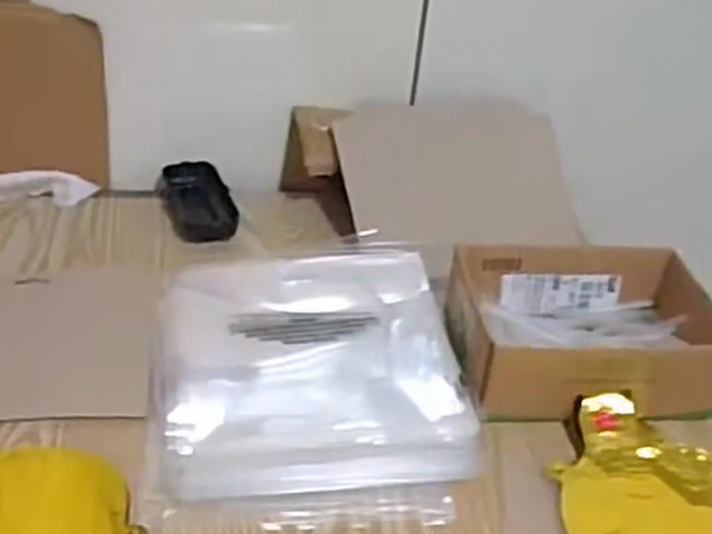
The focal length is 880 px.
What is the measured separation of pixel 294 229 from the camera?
81.3 centimetres

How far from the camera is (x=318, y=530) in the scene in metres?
0.540

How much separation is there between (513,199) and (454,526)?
1.449 ft

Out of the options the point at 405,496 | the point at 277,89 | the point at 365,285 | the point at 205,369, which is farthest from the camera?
the point at 277,89

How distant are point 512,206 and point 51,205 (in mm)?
456

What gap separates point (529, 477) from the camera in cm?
58.9

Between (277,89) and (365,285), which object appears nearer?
(365,285)

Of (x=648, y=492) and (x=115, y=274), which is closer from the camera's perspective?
(x=648, y=492)

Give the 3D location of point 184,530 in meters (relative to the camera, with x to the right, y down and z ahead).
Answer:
(-0.102, 0.157, 0.525)

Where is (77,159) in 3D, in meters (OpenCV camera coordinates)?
(-0.264, -0.102, 0.831)

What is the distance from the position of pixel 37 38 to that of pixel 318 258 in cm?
31.7

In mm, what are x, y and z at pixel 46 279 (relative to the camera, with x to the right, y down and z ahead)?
(-258, 10, 731)

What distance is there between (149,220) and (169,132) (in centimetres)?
9.6

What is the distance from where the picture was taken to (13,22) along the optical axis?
0.763m

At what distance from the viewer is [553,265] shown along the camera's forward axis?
714 mm

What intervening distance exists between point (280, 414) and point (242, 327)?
0.103 metres

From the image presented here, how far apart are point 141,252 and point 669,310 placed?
1.464 feet

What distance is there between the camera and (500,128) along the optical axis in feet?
2.949

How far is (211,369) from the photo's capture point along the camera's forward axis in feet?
2.103

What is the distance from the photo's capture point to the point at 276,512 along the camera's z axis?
1.792ft

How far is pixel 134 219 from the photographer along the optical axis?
2.645ft

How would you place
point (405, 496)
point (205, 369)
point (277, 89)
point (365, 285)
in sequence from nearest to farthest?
point (405, 496) → point (205, 369) → point (365, 285) → point (277, 89)

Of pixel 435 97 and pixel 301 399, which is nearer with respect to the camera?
pixel 301 399
